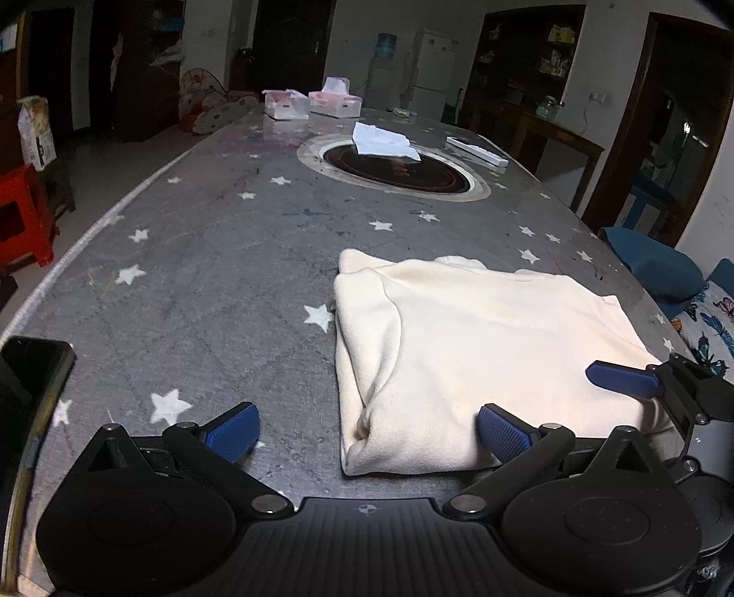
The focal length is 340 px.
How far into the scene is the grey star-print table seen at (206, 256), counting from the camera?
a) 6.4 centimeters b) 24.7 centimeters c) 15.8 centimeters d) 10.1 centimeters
b
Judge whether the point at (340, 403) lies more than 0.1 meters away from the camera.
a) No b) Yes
b
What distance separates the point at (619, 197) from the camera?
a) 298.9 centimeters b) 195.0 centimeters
b
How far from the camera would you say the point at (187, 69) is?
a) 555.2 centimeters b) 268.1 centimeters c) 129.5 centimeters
b
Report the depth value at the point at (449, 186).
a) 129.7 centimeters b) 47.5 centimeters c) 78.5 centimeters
b
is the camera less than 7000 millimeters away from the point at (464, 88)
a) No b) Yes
b
